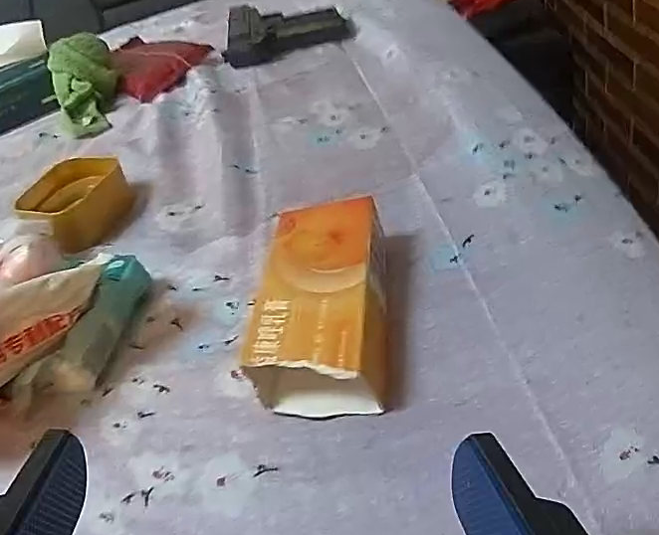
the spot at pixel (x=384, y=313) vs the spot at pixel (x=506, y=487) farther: the spot at pixel (x=384, y=313)
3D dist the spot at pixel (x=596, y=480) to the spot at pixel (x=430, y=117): 25.5 cm
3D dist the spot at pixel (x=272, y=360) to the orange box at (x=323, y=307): 3.0 cm
